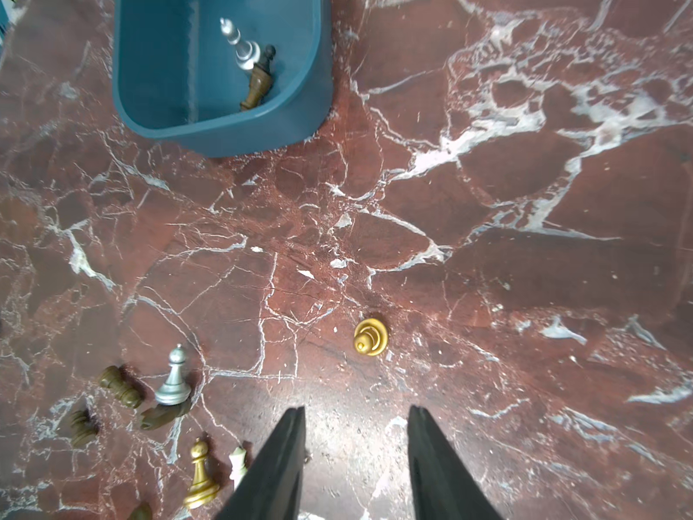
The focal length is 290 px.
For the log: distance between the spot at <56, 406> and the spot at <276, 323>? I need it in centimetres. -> My estimate is 24.6 centimetres.
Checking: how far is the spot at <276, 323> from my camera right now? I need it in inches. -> About 9.5 inches.
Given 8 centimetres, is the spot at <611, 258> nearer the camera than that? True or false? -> False
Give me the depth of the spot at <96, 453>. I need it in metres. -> It's roughly 0.276 metres from the lens.
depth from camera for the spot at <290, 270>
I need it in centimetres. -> Approximately 24.2 centimetres.
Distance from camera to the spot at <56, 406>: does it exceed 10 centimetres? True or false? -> True
